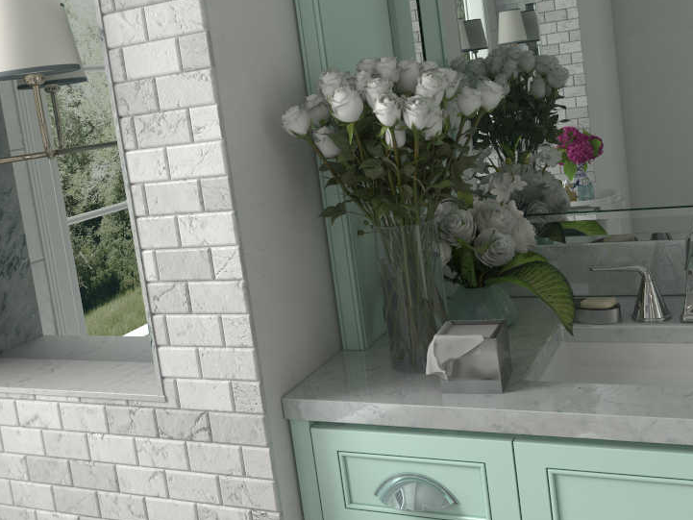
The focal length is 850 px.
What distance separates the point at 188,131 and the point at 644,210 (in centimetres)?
111

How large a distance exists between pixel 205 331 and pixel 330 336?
354 mm

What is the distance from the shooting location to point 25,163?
79.3 inches

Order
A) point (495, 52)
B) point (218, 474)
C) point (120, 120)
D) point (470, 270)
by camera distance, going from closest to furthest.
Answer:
point (120, 120) < point (218, 474) < point (470, 270) < point (495, 52)

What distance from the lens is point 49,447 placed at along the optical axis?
1934 mm

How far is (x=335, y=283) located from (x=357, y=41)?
571 millimetres

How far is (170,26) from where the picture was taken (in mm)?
1543

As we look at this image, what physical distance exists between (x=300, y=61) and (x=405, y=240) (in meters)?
0.48

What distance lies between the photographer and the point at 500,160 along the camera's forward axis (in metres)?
2.16

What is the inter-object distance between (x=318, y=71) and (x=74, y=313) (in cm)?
84

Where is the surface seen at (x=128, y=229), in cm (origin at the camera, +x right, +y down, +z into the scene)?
(-50, -7, 193)

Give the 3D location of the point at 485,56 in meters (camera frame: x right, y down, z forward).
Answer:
(0.35, -0.51, 2.11)

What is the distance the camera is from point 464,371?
5.31 ft

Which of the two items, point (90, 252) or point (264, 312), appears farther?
point (90, 252)

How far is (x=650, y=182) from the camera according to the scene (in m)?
2.03

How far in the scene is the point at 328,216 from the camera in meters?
1.73

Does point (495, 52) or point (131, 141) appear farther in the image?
point (495, 52)

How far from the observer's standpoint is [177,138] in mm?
1596

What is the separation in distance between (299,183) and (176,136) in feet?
1.07

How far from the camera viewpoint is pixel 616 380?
6.22 ft

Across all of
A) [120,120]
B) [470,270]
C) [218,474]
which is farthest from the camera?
[470,270]

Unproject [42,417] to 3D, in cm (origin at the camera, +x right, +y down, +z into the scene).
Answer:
(-68, 35, 192)

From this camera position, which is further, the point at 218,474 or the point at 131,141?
the point at 218,474
